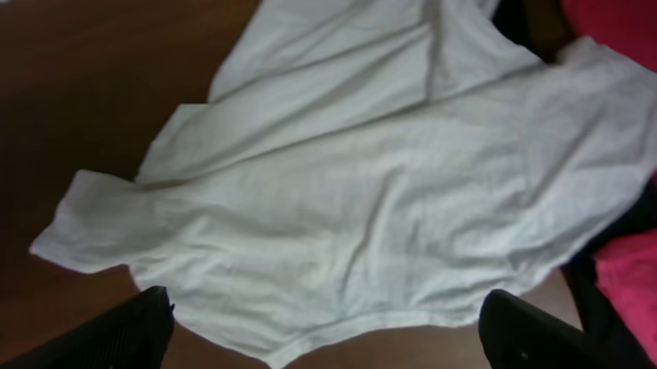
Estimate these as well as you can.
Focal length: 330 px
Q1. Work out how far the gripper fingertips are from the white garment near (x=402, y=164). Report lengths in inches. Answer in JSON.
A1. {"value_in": 12.1}

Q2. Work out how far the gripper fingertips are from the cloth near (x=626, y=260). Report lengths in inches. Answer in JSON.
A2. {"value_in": 14.0}

